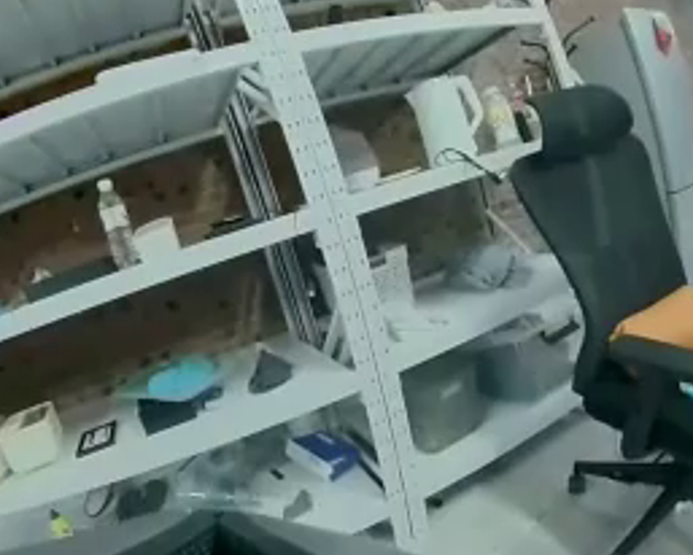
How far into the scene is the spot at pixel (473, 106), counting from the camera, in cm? roughly 121.5 cm
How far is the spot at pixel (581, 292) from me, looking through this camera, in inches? roughly 36.2 in
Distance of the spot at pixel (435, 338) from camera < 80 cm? no
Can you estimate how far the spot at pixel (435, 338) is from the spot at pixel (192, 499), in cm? roughly 87.7 cm
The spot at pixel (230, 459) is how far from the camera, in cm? roughly 118.7 cm
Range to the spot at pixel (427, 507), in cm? roughly 120.6 cm
